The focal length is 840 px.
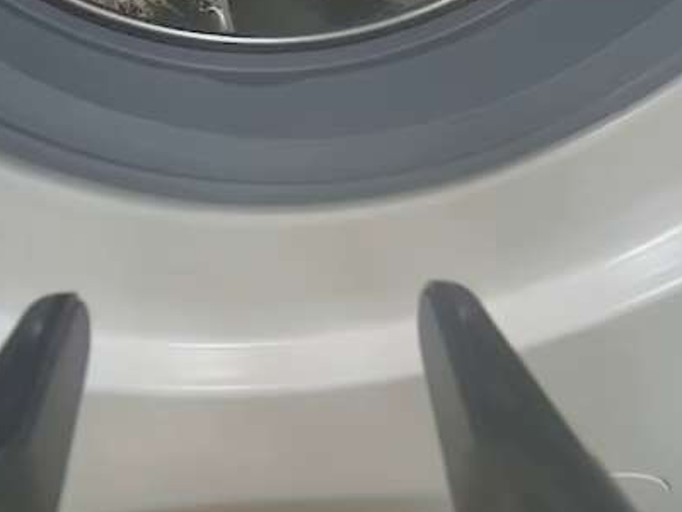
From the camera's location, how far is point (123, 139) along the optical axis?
0.245 m

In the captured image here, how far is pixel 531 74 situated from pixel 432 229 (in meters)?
0.066

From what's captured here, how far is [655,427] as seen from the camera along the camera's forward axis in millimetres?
404

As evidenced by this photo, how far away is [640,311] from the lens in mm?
324

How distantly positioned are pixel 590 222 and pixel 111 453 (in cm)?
19.7

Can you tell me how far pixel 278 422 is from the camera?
33.8 centimetres

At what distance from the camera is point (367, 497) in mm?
401

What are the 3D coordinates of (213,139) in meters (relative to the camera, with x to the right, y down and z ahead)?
(-0.039, -0.036, 0.258)

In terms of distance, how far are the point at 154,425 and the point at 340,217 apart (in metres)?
0.110

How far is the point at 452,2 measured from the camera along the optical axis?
29.1cm

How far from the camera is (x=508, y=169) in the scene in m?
0.283

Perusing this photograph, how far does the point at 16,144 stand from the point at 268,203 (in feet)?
0.268

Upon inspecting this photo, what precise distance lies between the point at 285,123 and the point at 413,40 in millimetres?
55

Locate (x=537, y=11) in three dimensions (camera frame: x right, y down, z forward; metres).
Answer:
(0.063, -0.078, 0.271)

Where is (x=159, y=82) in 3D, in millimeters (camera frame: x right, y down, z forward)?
(-58, -55, 266)

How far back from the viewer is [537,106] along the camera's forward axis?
0.262 meters

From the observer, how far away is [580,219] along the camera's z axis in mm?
307
